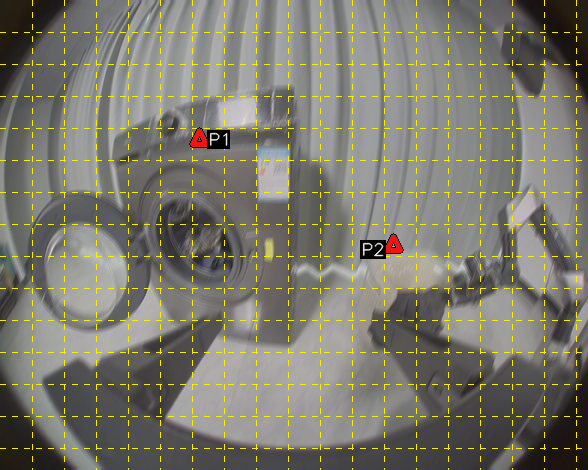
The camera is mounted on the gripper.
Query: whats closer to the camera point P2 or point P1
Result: Point P1.
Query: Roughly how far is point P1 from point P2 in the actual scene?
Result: 46.8 inches.
